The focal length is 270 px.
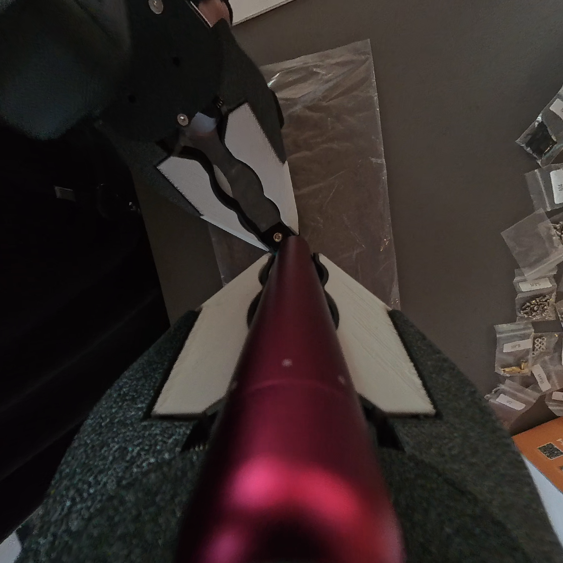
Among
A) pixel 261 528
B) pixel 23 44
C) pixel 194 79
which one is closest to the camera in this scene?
pixel 261 528

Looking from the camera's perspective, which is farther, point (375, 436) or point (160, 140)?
point (160, 140)

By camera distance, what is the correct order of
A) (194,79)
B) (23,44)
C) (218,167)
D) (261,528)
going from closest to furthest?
(261,528) → (23,44) → (194,79) → (218,167)

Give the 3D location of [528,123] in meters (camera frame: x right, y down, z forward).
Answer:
(0.226, -0.144, 0.234)

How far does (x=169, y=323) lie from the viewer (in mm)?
298

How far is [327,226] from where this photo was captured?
0.853ft

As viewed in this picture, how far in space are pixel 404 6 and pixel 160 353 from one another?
323 millimetres

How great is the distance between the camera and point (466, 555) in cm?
3.8

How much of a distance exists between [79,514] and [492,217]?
0.33 metres

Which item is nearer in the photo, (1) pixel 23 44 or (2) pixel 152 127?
(1) pixel 23 44

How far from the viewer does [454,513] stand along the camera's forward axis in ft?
0.14

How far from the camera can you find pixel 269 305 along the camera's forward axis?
0.08 m

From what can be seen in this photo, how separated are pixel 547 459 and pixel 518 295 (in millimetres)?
166

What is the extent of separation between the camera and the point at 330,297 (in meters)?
0.10

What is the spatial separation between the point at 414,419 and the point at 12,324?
239 millimetres

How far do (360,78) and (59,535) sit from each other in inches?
12.20

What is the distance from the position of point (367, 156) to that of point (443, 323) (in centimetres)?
18.6

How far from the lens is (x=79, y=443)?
5.9cm

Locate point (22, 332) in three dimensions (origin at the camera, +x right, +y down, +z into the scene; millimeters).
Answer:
(-172, 35, 190)

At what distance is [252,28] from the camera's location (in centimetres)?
23.3

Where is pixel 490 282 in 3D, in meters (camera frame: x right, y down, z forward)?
(0.214, 0.001, 0.261)

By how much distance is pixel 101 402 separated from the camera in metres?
0.07
